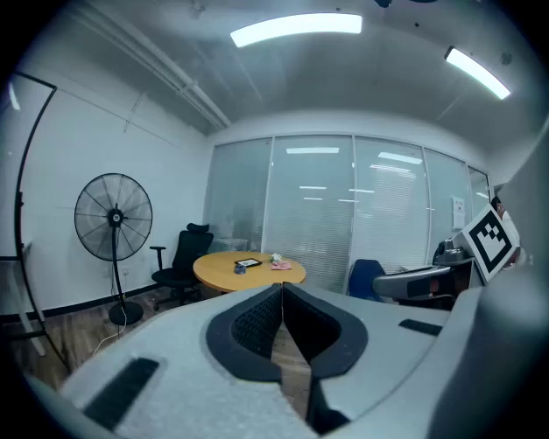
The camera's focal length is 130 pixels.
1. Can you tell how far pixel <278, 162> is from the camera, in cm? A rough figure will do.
168
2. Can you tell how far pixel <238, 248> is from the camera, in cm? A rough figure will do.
179
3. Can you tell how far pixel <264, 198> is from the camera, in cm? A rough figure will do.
171
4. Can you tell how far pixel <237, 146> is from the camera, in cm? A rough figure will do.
189
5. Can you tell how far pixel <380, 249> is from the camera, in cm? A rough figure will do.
127
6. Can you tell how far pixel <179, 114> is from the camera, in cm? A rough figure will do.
145
